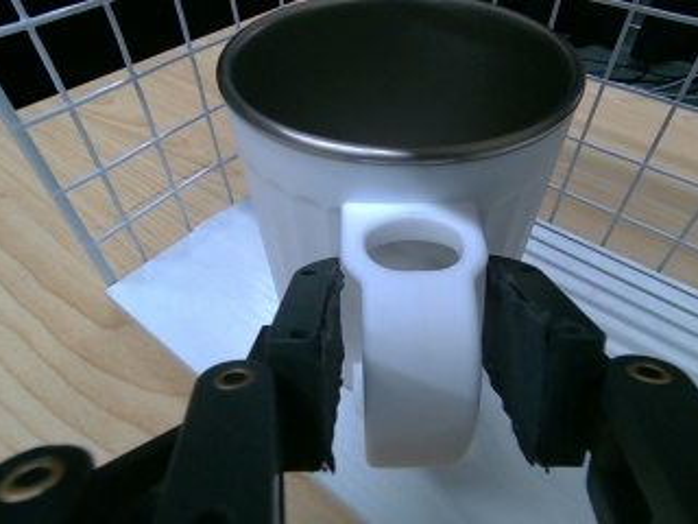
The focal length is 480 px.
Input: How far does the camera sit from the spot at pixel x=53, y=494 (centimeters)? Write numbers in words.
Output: Five centimetres
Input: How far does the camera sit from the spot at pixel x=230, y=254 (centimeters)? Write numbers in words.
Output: Twenty-two centimetres
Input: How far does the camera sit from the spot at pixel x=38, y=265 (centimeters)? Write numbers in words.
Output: Twenty-three centimetres
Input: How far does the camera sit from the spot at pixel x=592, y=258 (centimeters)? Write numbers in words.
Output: Twenty-one centimetres
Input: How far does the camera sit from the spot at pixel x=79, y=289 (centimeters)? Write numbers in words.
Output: Twenty-two centimetres
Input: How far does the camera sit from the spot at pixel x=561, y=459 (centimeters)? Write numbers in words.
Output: Seven centimetres
